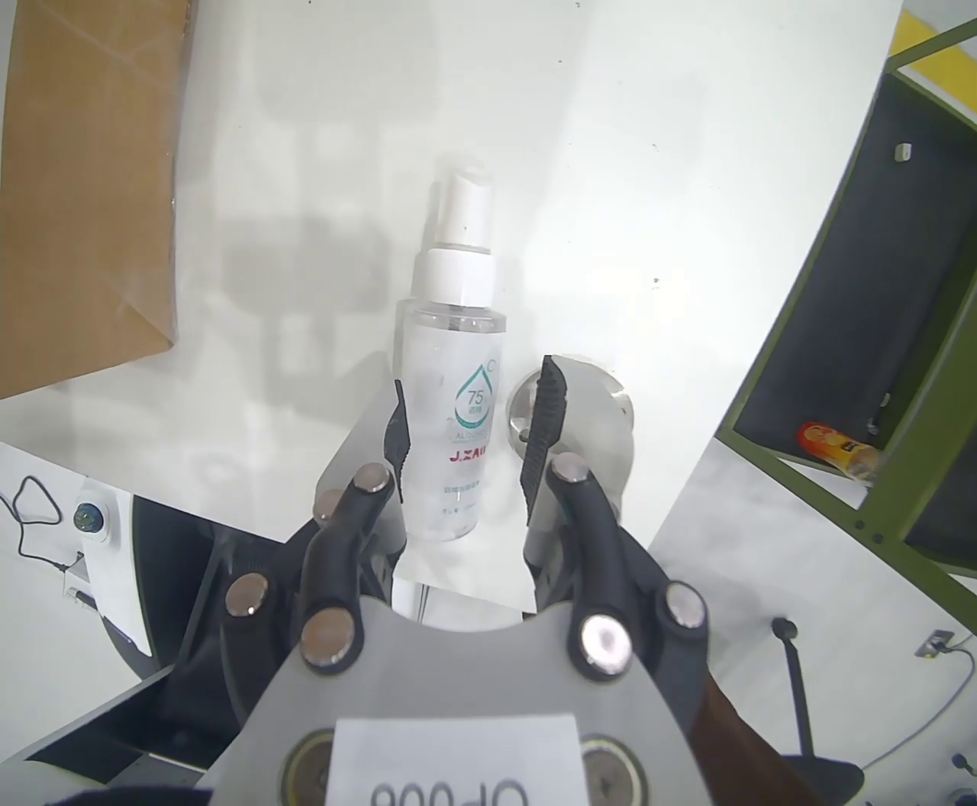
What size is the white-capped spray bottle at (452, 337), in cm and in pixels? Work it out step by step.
Physical size ≈ 14.1 cm
Opposite edges: (429, 538), (472, 172)
Size in pixels = √((472 - 429)² + (538 - 172)²) = 369 px
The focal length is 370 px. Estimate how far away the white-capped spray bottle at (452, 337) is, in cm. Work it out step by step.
Depth = focal length × physical size / size in pixels = 370 × 14.1 / 369 = 14.1 cm
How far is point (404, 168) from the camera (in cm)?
14.7
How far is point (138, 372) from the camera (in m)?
0.183
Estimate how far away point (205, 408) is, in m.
0.186
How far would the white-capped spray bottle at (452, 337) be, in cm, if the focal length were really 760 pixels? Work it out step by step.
Depth = focal length × physical size / size in pixels = 760 × 14.1 / 369 = 29.0 cm
